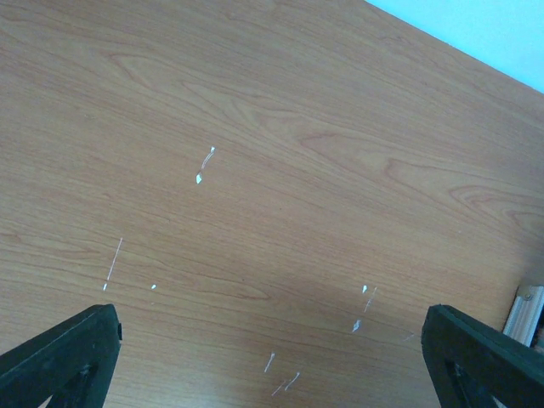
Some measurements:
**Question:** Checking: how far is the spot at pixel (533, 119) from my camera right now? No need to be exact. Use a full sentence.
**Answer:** Looking through the camera, the spot at pixel (533, 119) is about 0.46 metres away.

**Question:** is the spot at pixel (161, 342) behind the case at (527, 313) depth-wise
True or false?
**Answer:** False

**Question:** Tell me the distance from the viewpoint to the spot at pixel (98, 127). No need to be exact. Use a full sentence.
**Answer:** From the lens, the spot at pixel (98, 127) is about 0.30 metres away.

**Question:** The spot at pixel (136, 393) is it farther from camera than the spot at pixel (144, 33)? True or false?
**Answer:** False

